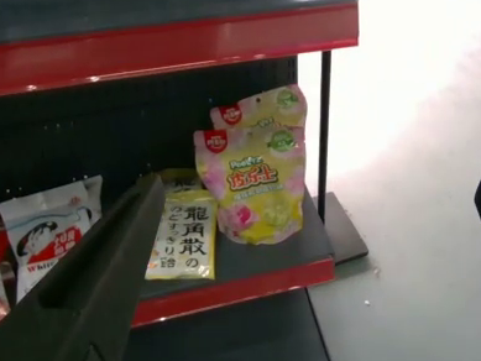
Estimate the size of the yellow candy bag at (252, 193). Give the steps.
Physical span ~ 20.2 cm
Edge pixels: (248, 128), (256, 243)
Apparent span = sqrt((256 - 248)**2 + (243 - 128)**2) = 115 px
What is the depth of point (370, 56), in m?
2.153
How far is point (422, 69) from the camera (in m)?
2.078
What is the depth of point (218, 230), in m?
0.745
